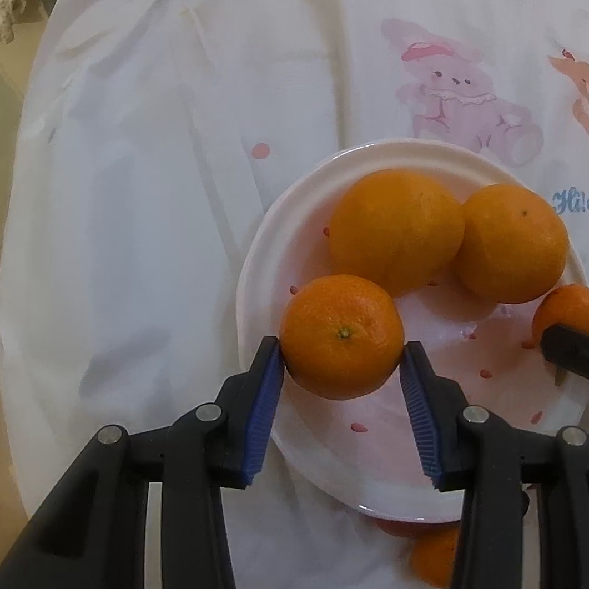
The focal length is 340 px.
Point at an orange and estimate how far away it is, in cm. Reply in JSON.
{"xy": [343, 328], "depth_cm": 10.4}
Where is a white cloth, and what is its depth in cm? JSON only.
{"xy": [216, 48], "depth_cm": 20.0}
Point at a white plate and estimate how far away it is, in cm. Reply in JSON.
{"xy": [371, 471], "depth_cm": 13.3}
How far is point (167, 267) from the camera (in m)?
0.153
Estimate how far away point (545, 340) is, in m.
0.138
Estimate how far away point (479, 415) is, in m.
0.074
